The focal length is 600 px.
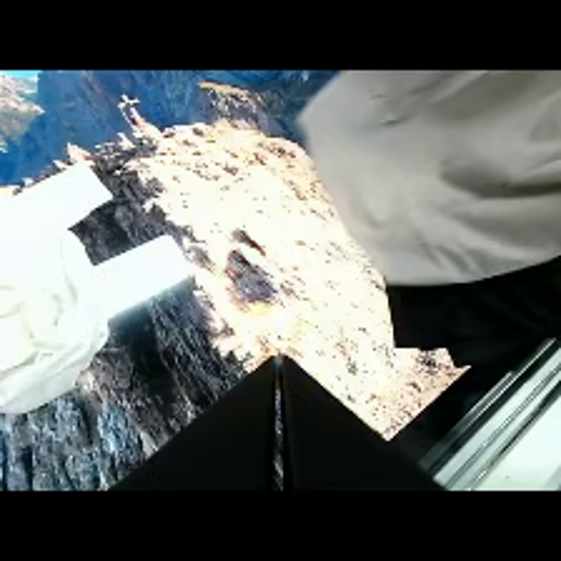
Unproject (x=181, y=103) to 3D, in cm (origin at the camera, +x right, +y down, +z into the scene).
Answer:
(-10.6, -24.7, 79.7)

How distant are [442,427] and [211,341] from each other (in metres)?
0.313

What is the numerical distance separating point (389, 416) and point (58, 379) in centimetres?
38.2

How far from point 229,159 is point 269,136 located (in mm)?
79

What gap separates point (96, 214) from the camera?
26.93 inches

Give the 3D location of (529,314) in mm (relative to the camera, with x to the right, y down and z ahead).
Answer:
(369, 33, 828)

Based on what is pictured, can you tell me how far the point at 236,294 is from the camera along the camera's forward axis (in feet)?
2.317

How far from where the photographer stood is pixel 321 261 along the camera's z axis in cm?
77.4

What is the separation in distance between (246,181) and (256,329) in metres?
0.207

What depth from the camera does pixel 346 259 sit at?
2.596ft

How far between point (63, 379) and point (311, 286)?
0.321 meters

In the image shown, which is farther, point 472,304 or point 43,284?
point 472,304

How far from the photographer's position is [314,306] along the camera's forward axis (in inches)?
29.18

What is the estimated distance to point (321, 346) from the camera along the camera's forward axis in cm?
72.1

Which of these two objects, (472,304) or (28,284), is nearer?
(28,284)

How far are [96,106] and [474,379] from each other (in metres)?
0.601

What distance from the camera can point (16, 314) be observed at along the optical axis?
572 mm

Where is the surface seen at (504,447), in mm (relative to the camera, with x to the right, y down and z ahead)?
(313, 202, 773)

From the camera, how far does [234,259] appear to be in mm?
726

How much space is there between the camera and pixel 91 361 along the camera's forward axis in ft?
2.002
